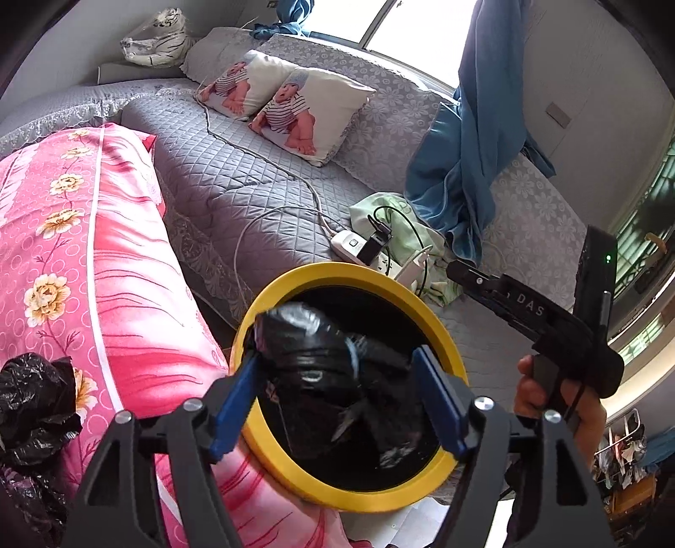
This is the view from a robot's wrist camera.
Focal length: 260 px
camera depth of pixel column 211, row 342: 23.9 cm.
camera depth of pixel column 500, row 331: 64.1 cm.
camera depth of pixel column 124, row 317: 13.6 cm.
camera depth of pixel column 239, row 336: 19.9 cm.
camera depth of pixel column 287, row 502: 13.3 cm.
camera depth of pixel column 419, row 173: 72.6 cm.
